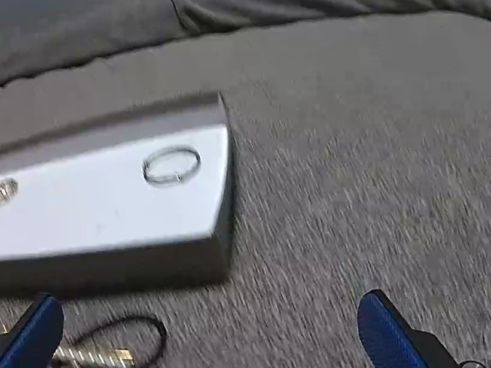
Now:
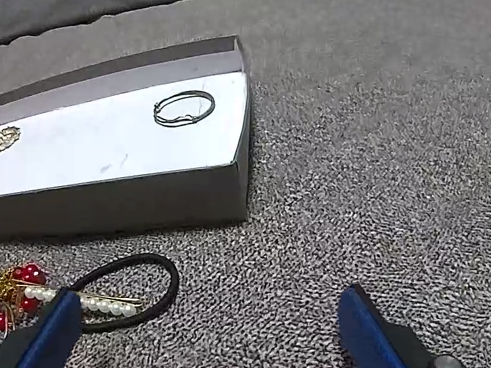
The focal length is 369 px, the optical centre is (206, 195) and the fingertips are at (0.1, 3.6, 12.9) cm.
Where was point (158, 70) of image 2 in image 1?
[147, 124]
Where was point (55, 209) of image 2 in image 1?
[52, 270]
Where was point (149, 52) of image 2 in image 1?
[137, 108]
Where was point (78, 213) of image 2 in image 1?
[74, 273]
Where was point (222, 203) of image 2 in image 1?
[204, 264]
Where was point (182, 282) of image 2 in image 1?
[169, 339]
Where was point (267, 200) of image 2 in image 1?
[247, 259]
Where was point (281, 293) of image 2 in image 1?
[256, 348]
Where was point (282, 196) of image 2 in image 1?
[260, 255]
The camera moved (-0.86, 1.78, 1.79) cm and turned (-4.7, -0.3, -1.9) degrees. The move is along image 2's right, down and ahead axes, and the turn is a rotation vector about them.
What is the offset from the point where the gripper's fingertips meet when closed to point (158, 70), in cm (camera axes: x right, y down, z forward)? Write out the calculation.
Same point in image 1: (147, 124)
Lens distortion: too large to triangulate
Depth by eye ≈ 32.7 cm
Right of the camera ≈ -4.4 cm
Down from the camera ≈ -11.6 cm
From the fingertips = (right, down, depth) − fingertips = (-4.4, -11.6, 32.7) − (0.1, 3.6, 12.9) = (-4.5, -15.2, 19.8) cm
Would the fingertips close on that exact spot? no
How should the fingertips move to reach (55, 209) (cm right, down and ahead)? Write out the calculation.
Same point in image 1: (52, 270)
Lens distortion: too large to triangulate
Depth by eye ≈ 18.9 cm
Right of the camera ≈ -8.2 cm
Down from the camera ≈ 0.7 cm
From the fingertips = (right, down, depth) − fingertips = (-8.2, 0.7, 18.9) − (0.1, 3.6, 12.9) = (-8.3, -2.9, 6.0) cm
Would the fingertips close on that exact spot? no
